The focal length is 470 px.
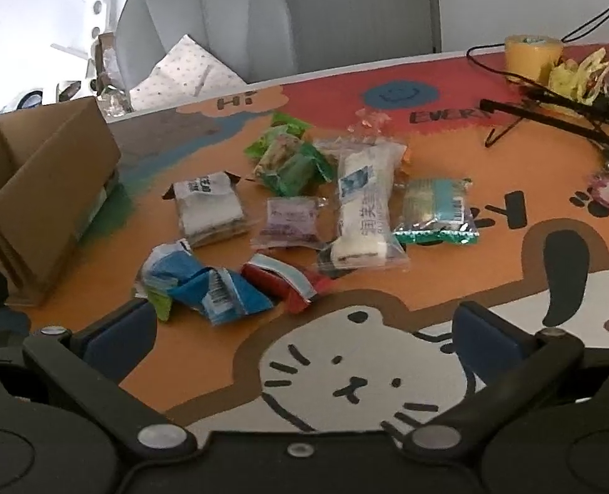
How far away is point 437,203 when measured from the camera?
1.097 ft

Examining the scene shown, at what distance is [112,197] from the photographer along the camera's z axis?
0.46m

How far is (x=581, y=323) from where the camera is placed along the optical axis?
25.1cm

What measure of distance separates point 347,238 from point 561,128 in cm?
28.0

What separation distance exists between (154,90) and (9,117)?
69.3 cm

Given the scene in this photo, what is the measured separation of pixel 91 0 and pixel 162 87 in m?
1.01

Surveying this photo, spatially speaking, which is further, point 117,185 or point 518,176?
point 117,185

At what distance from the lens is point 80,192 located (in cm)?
39.2

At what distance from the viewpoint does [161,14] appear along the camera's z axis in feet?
3.57

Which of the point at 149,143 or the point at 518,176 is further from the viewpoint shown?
the point at 149,143

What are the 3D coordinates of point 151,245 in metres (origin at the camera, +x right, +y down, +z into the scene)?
(-0.130, 0.001, 0.386)

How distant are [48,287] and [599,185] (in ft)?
1.56

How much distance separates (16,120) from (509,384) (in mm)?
545

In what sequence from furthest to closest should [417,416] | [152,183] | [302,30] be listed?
[302,30] > [152,183] > [417,416]

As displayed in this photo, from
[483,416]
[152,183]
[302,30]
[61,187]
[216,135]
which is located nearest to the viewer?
[483,416]

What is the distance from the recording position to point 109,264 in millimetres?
374

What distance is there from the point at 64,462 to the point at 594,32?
1.18 metres

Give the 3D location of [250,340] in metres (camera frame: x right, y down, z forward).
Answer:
(-0.034, 0.060, 0.292)

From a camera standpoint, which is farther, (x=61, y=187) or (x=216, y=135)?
(x=216, y=135)

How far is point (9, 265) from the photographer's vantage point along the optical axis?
306 millimetres

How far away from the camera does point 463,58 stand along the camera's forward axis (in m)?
0.62

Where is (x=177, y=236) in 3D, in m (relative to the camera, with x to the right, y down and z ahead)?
(-0.108, -0.008, 0.391)

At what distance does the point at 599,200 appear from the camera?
1.083ft
